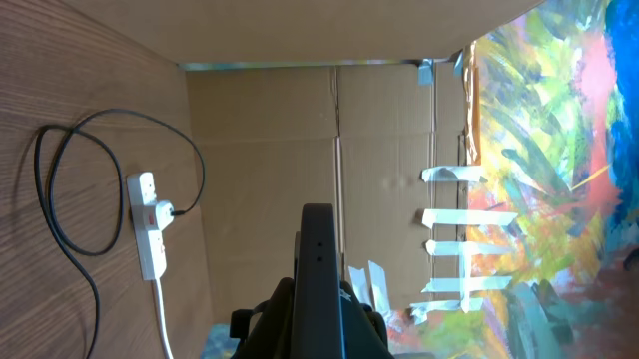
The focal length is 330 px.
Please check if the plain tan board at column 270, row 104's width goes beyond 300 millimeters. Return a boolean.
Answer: false
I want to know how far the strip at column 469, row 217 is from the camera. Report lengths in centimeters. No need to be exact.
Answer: 107
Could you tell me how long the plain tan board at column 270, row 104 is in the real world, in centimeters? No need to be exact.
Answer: 42
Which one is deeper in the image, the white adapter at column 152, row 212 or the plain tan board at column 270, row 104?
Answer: plain tan board
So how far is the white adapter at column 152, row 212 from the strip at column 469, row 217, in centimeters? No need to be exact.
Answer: 93
